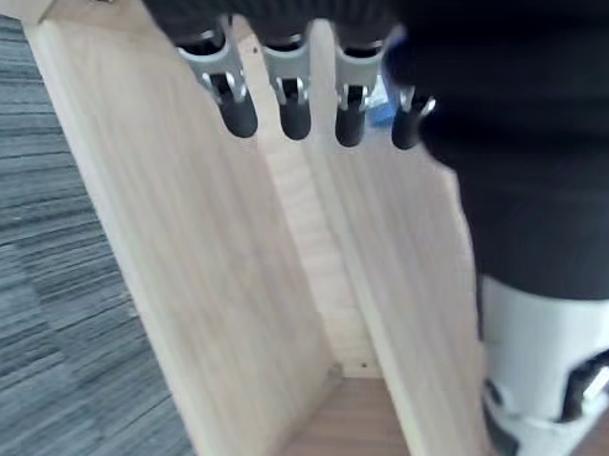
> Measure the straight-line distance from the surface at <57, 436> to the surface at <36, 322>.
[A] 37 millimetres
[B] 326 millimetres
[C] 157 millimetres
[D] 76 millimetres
[C]
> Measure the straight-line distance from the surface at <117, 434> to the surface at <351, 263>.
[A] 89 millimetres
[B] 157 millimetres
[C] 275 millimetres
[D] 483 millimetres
[D]
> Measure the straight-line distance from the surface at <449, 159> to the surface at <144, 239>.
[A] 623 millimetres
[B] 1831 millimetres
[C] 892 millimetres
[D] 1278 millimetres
[A]
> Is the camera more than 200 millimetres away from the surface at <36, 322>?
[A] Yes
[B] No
[A]
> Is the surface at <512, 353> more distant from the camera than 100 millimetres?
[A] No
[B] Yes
[A]
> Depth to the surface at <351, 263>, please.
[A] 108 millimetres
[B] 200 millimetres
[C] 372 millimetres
[C]
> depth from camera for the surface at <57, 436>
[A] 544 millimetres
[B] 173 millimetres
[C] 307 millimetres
[A]
